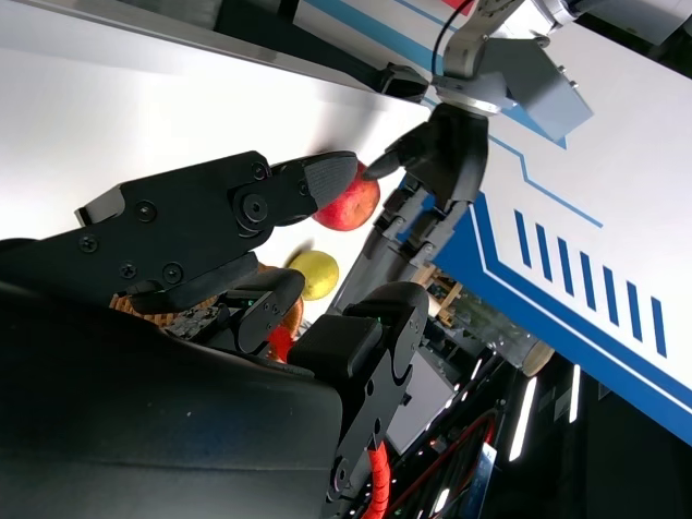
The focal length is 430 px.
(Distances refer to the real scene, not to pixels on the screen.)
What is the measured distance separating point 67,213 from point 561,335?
3.279ft

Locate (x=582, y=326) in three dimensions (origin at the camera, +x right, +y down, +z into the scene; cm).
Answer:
(52.5, 14.9, 94.3)

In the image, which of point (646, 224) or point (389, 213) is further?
point (646, 224)

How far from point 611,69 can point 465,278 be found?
54.6cm

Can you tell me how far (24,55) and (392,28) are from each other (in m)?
1.097

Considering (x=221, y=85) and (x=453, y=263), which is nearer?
(x=221, y=85)

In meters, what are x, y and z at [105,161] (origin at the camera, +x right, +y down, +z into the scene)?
(-0.131, -0.053, 0.232)

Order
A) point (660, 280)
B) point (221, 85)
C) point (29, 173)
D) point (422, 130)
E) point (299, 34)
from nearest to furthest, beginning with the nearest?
point (29, 173) < point (221, 85) < point (422, 130) < point (660, 280) < point (299, 34)

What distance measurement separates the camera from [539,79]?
284 mm

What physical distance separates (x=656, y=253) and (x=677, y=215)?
8.1cm

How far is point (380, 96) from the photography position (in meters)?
0.474

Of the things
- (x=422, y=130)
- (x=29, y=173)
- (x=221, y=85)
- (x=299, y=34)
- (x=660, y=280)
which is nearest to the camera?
(x=29, y=173)

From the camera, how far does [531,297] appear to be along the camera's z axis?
1005 mm

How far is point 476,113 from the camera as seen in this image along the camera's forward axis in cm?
37.8

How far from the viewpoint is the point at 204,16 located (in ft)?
3.662

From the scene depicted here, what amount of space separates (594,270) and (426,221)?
682 mm

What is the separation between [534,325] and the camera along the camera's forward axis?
1006 mm

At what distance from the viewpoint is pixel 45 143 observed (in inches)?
7.76

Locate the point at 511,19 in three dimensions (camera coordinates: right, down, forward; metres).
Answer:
(0.132, -0.191, 0.339)

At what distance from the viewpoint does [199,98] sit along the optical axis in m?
0.262

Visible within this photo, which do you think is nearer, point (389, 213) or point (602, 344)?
point (389, 213)

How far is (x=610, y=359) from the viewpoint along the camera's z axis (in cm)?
91.5

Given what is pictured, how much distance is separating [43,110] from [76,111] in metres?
0.015
